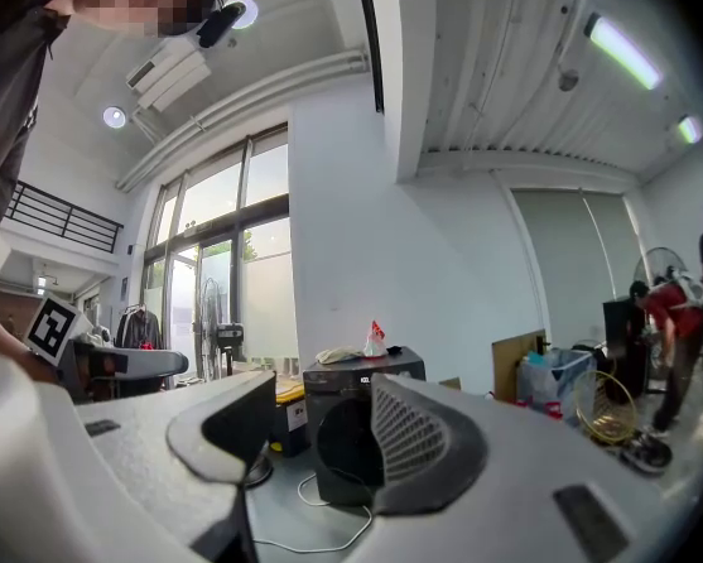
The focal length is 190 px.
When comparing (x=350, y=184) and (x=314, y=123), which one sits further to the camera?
(x=314, y=123)

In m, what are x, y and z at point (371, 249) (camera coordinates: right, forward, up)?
(0.189, 1.760, 0.298)

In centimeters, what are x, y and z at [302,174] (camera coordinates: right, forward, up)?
(-55.2, 201.2, 125.2)

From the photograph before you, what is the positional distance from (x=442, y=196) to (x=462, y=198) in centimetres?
21.9

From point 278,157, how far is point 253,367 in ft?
9.761

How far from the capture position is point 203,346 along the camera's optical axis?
209.9 cm

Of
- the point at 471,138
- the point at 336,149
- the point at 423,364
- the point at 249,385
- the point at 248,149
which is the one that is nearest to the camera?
the point at 249,385

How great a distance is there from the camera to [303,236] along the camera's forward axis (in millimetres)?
1859

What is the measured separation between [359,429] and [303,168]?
2.481 meters

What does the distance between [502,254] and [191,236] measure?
4065 mm

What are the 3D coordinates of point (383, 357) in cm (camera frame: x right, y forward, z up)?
(18.4, 104.4, -43.3)

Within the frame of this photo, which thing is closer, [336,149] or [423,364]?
[423,364]

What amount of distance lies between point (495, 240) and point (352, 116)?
7.603 ft

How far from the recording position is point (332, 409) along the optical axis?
2.718ft

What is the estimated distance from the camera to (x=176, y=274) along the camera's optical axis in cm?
241.7

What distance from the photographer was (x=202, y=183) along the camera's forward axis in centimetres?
270.1

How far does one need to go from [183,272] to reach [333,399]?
3127mm

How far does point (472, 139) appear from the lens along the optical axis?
1.574 metres

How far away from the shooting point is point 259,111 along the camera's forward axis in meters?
2.368

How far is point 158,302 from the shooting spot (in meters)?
2.259

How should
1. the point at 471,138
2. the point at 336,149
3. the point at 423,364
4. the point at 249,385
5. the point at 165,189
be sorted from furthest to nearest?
the point at 165,189
the point at 336,149
the point at 471,138
the point at 423,364
the point at 249,385

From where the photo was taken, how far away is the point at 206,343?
2110 millimetres
